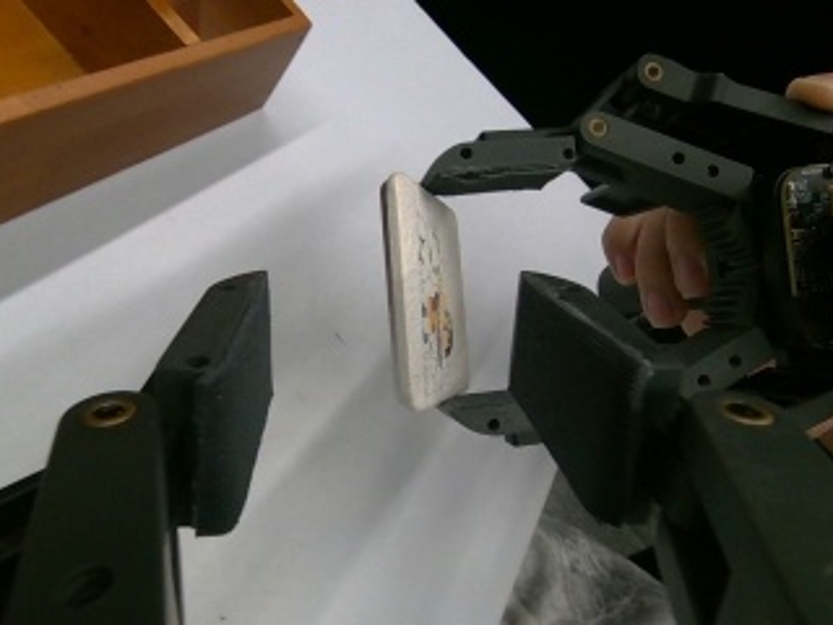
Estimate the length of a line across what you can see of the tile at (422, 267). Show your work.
Real size ≈ 5.8 cm
Edges: (416, 184), (434, 407)
Size in pixels = sqrt((434 - 416)^2 + (407 - 184)^2) = 224 px
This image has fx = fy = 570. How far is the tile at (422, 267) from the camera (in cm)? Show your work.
Distance = focal length * real size / size in pixels = 570 * 5.8 / 224 = 14.8 cm
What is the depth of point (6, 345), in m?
0.165
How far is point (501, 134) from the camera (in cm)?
15.1
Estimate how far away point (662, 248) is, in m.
0.196
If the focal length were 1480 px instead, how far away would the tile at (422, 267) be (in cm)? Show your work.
Distance = focal length * real size / size in pixels = 1480 * 5.8 / 224 = 38.3 cm
